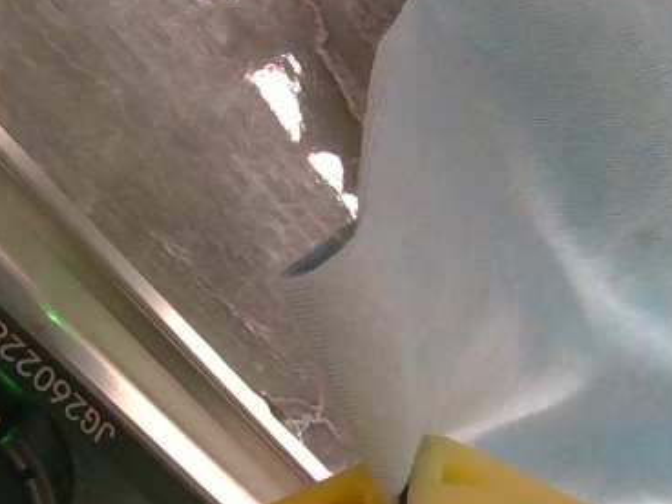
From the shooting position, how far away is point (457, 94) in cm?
10.5

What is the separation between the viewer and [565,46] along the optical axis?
10.0 centimetres

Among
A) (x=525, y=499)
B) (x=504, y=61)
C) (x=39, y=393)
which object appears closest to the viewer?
(x=525, y=499)

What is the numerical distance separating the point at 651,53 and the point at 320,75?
0.162 feet

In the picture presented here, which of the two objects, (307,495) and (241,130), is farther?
(241,130)

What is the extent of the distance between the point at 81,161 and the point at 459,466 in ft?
0.271

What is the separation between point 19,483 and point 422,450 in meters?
0.091

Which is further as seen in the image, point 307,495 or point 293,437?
point 293,437

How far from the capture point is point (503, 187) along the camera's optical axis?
0.111 m

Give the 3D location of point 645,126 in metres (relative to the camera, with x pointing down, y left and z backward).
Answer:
(-0.019, -0.046, -0.103)

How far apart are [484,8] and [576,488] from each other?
92 millimetres

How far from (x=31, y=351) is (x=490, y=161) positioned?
10.1 centimetres

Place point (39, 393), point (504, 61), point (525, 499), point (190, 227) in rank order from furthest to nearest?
1. point (39, 393)
2. point (190, 227)
3. point (504, 61)
4. point (525, 499)

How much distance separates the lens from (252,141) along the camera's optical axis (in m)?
0.120

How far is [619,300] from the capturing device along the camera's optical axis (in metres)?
0.120

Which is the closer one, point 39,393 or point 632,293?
point 632,293

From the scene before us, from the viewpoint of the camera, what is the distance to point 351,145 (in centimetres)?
11.8

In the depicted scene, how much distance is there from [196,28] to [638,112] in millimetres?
68

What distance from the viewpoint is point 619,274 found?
4.63 inches

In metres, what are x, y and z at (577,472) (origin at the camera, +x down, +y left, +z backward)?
(0.042, -0.046, -0.135)

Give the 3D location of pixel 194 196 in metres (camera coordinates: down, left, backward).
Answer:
(-0.010, 0.024, -0.127)

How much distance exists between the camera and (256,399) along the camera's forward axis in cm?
15.1

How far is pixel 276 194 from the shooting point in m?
0.125
